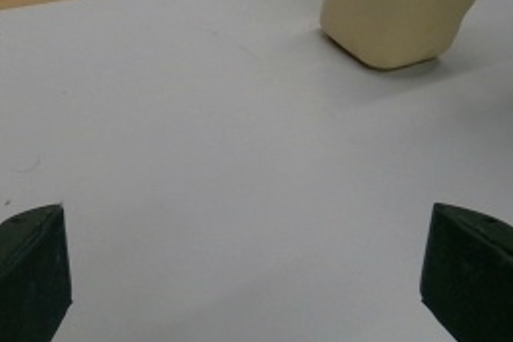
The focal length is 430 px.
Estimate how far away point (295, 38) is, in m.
0.339
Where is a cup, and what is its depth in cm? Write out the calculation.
Pixel: (398, 10)
Endpoints: (321, 15), (464, 15)
Size in the image = 464 − 321 = 143 px
Actual size ≈ 9.6 cm
Depth = focal length × actual size ÷ size in the image = 430 × 9.6 ÷ 143 = 28.9 cm
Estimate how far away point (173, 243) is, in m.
0.202
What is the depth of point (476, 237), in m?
0.081
